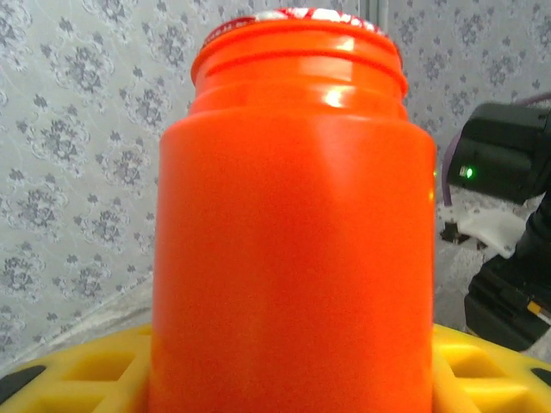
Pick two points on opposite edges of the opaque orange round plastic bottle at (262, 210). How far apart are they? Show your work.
Physical size ≈ 4.8 cm
Edges: (158, 209), (433, 214)
Apparent size = √((433 - 158)² + (214 - 209)²) = 275 px
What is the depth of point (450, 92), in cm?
64.6
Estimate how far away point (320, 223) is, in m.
0.048
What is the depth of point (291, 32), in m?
0.056
